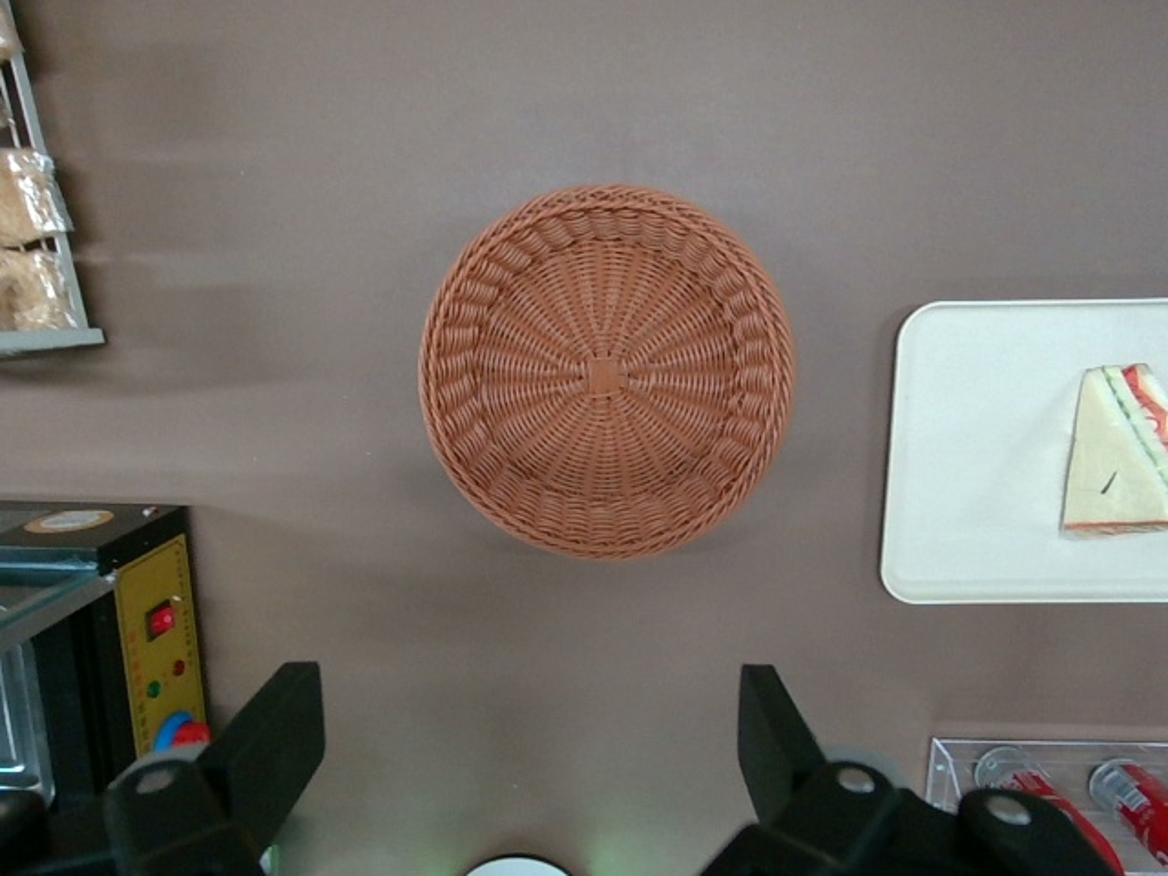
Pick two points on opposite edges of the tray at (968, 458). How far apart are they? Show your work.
Actual span ≈ 26.6 cm
Edge pixels: (1024, 302), (1024, 601)
Apparent span = 601 - 302 = 299 px
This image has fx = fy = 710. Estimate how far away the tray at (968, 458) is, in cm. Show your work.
Distance from the camera = focal length · actual span / apparent span = 710 · 26.6 / 299 = 63.2 cm
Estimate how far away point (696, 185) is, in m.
0.573
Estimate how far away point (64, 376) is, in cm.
62.5
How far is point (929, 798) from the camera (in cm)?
67.7
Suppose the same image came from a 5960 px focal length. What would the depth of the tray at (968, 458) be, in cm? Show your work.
Distance from the camera = focal length · actual span / apparent span = 5960 · 26.6 / 299 = 530.2 cm
